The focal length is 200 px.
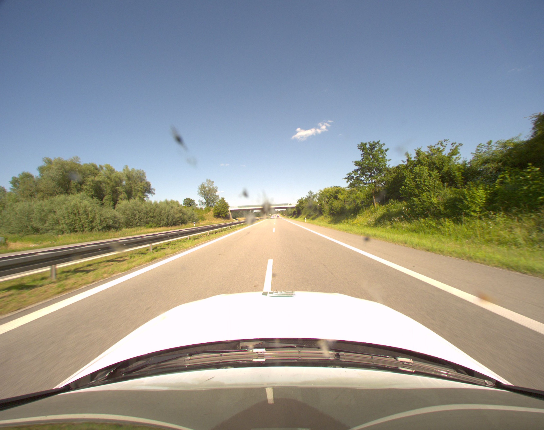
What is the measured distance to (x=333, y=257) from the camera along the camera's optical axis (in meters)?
7.11

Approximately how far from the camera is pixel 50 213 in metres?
38.6

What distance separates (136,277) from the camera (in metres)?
5.25

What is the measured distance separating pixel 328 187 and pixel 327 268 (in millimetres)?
45990

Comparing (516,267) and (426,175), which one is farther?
(426,175)

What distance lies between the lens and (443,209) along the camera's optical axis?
1335cm

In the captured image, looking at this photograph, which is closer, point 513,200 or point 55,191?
point 513,200

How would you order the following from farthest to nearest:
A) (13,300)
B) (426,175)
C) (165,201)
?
(165,201) > (426,175) > (13,300)

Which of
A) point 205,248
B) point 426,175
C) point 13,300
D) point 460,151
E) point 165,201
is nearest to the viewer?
point 13,300

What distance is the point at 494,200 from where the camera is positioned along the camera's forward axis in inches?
433

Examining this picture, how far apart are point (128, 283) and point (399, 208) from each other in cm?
2230

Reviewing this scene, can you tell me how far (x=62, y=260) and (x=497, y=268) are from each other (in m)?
11.2

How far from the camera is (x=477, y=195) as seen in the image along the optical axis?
1109 centimetres

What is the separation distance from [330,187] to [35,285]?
51.7 m

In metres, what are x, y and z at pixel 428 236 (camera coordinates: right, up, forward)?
(9.25, -1.36, 12.34)

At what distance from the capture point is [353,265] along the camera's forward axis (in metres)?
5.98

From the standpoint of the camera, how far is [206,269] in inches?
228

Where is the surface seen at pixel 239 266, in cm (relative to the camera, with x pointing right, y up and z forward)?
(-108, -157, 611)

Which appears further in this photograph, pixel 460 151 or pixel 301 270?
pixel 460 151

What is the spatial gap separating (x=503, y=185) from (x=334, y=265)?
10.9 metres

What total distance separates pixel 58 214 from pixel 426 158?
190 ft

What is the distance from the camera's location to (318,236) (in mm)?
14362

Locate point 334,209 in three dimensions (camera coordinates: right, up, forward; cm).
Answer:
(1095, 84, 3775)
